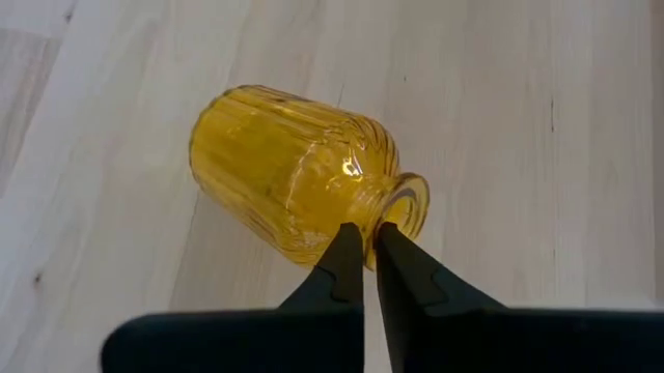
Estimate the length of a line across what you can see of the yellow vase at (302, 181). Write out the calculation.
True span ≈ 10.5 cm
Endpoints: (190, 147), (424, 218)
Span in the image = sqrt((424 - 190)^2 + (218 - 147)^2) = 245 px
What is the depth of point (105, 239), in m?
0.171
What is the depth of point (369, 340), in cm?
17.9
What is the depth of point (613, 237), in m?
0.209
